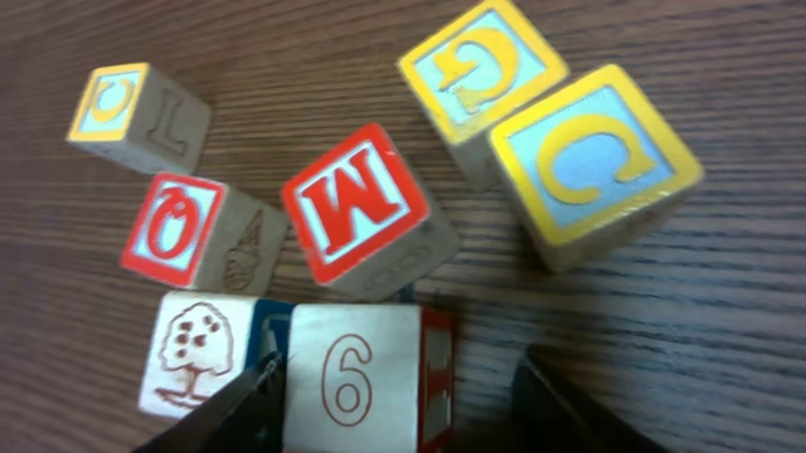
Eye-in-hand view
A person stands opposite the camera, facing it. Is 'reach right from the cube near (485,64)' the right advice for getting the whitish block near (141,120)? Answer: yes
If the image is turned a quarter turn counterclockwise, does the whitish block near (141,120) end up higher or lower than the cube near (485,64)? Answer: lower
